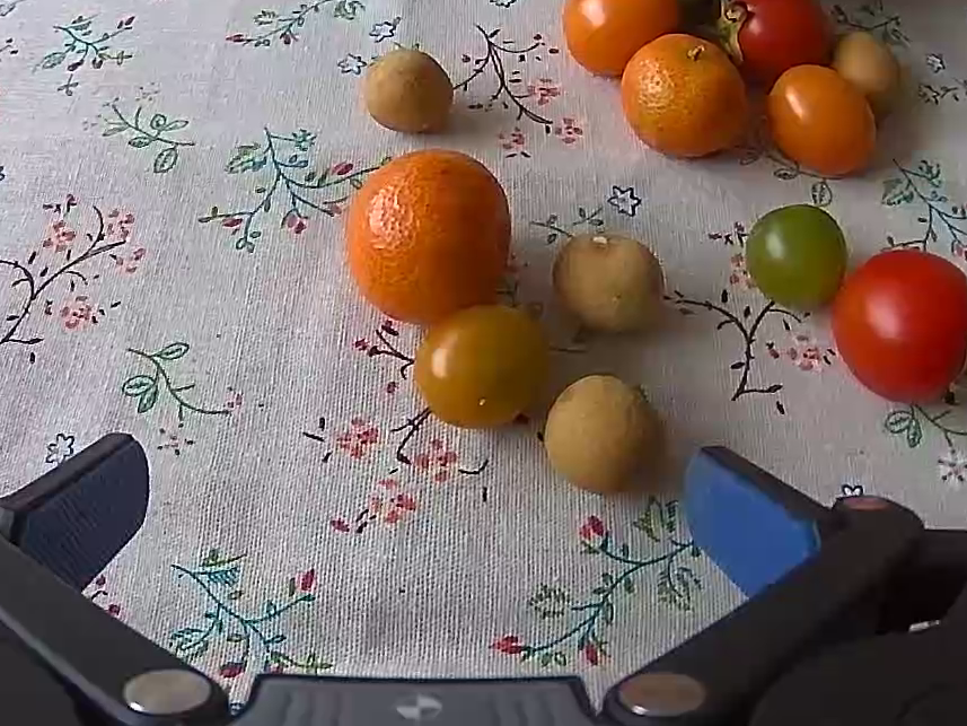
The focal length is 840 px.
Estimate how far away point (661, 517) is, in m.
0.182
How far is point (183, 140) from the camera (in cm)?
25.1
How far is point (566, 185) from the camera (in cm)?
23.6
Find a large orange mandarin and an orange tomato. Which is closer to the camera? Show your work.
Large orange mandarin: at (432, 218), depth: about 19.0 cm
Orange tomato: at (822, 121), depth: about 22.1 cm
Compare the depths: 19.0 < 22.1
Closer: large orange mandarin
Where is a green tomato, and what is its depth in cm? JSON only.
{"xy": [796, 253], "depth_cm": 19.8}
